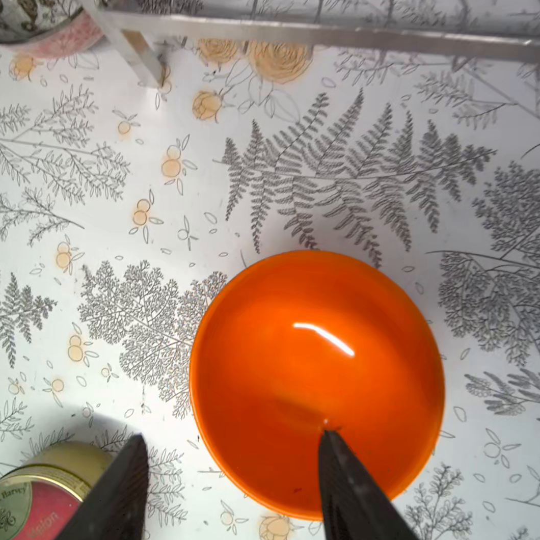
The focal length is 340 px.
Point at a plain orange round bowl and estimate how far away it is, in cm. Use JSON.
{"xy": [314, 353], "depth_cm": 19.5}
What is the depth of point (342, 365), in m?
0.190
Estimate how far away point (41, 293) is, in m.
0.237
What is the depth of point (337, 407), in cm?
19.1
